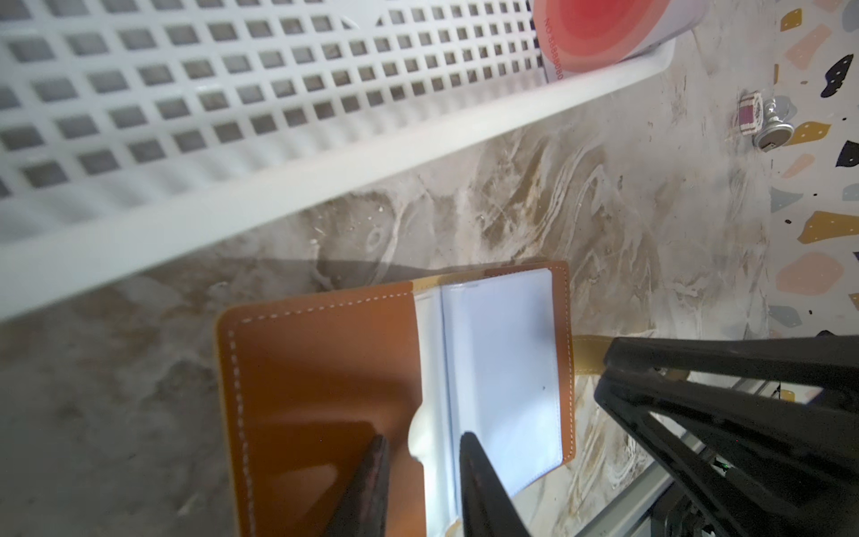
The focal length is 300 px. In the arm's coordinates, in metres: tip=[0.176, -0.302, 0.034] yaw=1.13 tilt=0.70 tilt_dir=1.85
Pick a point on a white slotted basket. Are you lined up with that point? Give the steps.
White slotted basket: pixel (189, 118)
Where the gripper would land, going straight down: (403, 439)
Error right in the picture ≈ -0.057 m
Error up in the picture ≈ 0.091 m
Picture right, in the arm's axes = (cos(yaw), sin(yaw)) = (cos(1.13), sin(1.13)) = (0.427, 0.904)
Picture up, in the arm's axes = (-sin(yaw), cos(yaw)) = (-0.904, 0.427)
Move = error right × picture right + error up × picture up = -0.057 × (0.427, 0.904) + 0.091 × (-0.904, 0.427) = (-0.107, -0.013) m
Target = tip + move = (0.176, -0.302) + (-0.107, -0.013) = (0.069, -0.315) m
Length of the move = √((-0.107)² + (-0.013)²) = 0.108 m
Lined up (within 0.02 m)? 0.108 ≥ 0.02, so no
